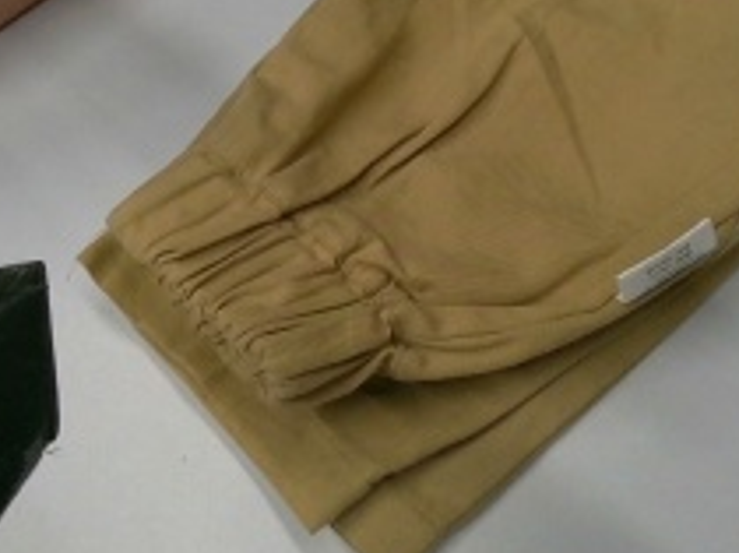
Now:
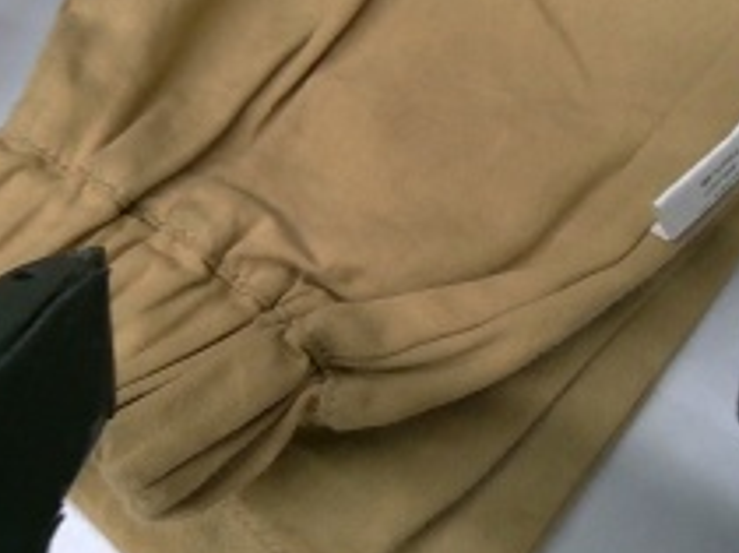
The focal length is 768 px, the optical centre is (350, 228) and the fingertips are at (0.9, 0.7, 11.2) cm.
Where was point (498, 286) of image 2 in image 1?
[516, 313]
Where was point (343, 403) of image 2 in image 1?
[408, 361]
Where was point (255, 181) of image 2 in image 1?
[371, 216]
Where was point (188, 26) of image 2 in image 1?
[340, 105]
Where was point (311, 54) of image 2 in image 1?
[420, 142]
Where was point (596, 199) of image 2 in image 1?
[587, 273]
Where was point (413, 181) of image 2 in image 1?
[474, 238]
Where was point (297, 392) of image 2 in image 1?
[380, 349]
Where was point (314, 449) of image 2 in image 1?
[373, 395]
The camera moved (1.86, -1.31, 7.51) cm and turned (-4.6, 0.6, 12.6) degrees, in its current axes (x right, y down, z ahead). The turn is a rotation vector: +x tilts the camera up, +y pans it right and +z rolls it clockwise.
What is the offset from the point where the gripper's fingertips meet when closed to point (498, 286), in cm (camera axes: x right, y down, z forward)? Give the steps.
In image 1: (516, 313)
Lens distortion: small
Corrected for the turn = (516, 313) rotated by (4.6, -0.6, -12.6) degrees = (515, 214)
Parallax in y = 214 - 286 = -72 px
Pixels from centre = 214 - 228 = -14 px
Depth = (focal length * move down - pixels from centre * move ahead) / parallax = (768 * (-1.31) - (-14) * 7.51) / (-72) = (-1006.08 - (-105.14)) / (-72) = -900.94 / (-72) = 12.5 cm
Right of the camera = (x - centre x) * depth / focal length = (498 - 350) * 12.5 / 768 = 2.4 cm
Down from the camera = (y - centre y) * depth / focal length = (286 - 228) * 12.5 / 768 = 0.9 cm
From the fingertips = (right, down, depth) - fingertips = (2.4, 0.9, 12.5) - (0.9, 0.7, 11.2) = (1.5, 0.2, 1.3) cm
Between the fingers? maybe
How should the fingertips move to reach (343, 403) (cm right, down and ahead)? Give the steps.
In image 1: (408, 361)
Lens distortion: small
Corrected for the turn = (408, 361) rotated by (4.6, -0.6, -12.6) degrees = (420, 284)
Parallax in y = 284 - 403 = -119 px
Pixels from centre = 284 - 228 = 56 px
Depth = (focal length * move down - pixels from centre * move ahead) / parallax = (768 * (-1.31) - 56 * 7.51) / (-119) = (-1006.08 - 420.56) / (-119) = -1426.64 / (-119) = 12.0 cm
Right of the camera = (x - centre x) * depth / focal length = (343 - 350) * 12.0 / 768 = -0.1 cm
Down from the camera = (y - centre y) * depth / focal length = (403 - 228) * 12.0 / 768 = 2.7 cm
From the fingertips = (right, down, depth) - fingertips = (-0.1, 2.7, 12.0) - (0.9, 0.7, 11.2) = (-1.0, 2.0, 0.8) cm
Between the fingers? no
